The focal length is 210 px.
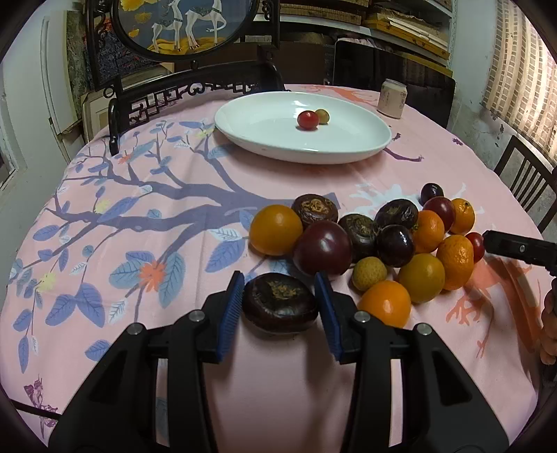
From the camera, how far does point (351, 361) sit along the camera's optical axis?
0.064 meters

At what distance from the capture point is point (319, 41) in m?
0.889

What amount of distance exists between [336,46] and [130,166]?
112.9cm

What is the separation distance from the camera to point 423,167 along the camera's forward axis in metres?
0.265

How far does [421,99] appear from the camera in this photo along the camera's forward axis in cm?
136.4

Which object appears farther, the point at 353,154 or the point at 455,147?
the point at 455,147

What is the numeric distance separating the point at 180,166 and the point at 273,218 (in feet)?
0.525

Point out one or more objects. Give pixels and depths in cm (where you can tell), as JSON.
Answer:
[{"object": "pale drink can", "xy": [392, 98], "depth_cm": 38.9}, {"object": "dark brown water chestnut", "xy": [280, 301]}, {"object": "white oval plate", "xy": [348, 153], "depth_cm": 19.9}, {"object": "small yellow-green fruit", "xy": [321, 116], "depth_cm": 30.6}]

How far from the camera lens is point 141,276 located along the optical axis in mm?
138

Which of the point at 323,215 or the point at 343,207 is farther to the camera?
the point at 343,207

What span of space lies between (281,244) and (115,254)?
0.486ft

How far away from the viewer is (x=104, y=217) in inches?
7.02

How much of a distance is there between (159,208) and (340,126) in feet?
0.967

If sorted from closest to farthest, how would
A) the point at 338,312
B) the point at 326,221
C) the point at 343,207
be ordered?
the point at 338,312, the point at 326,221, the point at 343,207

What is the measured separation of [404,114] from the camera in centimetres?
45.7

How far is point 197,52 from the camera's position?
0.305 meters

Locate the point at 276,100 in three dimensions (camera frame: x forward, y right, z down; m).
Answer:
(0.356, -0.003, -0.225)

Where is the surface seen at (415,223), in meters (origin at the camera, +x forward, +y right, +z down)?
(0.151, 0.113, 0.002)
